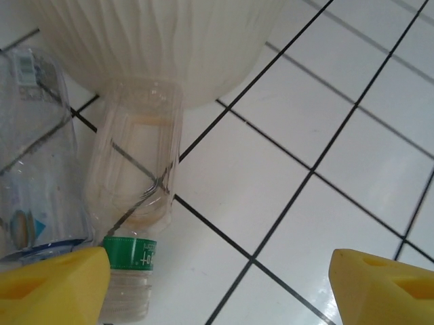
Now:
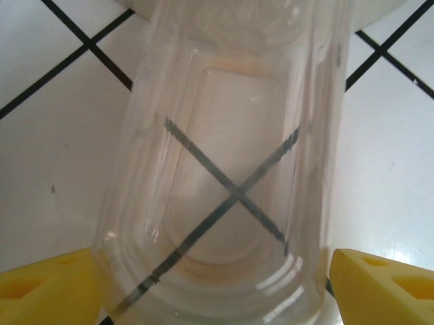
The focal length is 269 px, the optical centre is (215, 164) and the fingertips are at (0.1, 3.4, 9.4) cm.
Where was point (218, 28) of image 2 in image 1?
[134, 106]
